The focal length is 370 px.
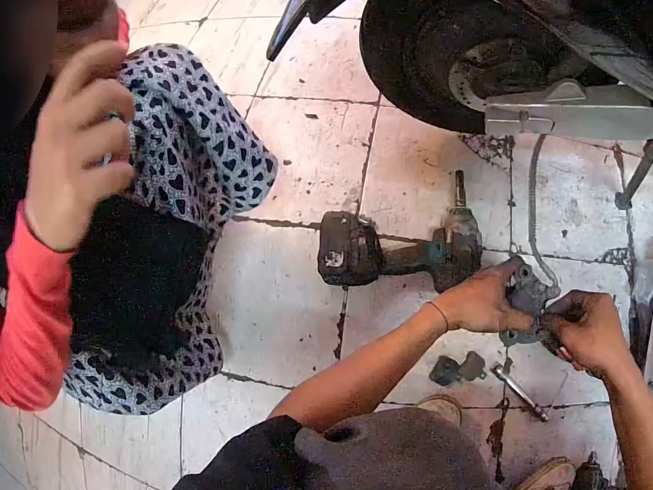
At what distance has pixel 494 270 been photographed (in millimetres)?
421

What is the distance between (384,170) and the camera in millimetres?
714

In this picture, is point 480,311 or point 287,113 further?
point 287,113

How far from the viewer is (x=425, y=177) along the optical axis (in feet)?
2.306

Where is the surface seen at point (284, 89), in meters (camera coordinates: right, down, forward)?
(-0.113, -0.356, 0.806)

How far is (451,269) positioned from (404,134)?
0.318 metres

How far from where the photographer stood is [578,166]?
0.665m

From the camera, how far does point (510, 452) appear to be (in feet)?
1.708

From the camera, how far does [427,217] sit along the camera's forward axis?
684 millimetres

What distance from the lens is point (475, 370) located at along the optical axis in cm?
58.3

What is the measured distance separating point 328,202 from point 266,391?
1.220 ft

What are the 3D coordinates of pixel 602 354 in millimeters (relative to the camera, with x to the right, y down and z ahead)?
(279, 124, 293)

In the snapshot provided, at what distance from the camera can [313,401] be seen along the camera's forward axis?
364 mm

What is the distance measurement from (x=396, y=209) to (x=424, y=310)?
333mm

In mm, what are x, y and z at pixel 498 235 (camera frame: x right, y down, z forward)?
(326, -17, 646)

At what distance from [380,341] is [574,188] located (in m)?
0.591

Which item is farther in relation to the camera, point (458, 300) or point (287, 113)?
point (287, 113)

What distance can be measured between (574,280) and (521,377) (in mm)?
227

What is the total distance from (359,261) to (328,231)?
2.94 inches

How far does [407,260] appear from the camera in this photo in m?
0.604
